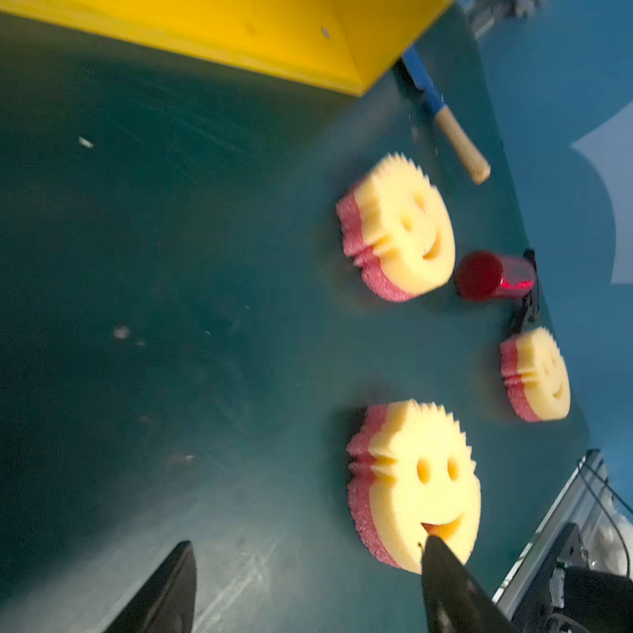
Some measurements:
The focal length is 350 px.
Query: Which of the round smiley sponge located at (413, 489) or the orange-topped sponge located at (392, 212) has the larger y coordinate if y increases upward in the image?
Result: the orange-topped sponge
Query: In a NumPy image array indexed as img[row, col] with row 0 at the top, is the row index of the orange-topped sponge located at (392, 212) larger than that of the round smiley sponge located at (413, 489)?
Result: no
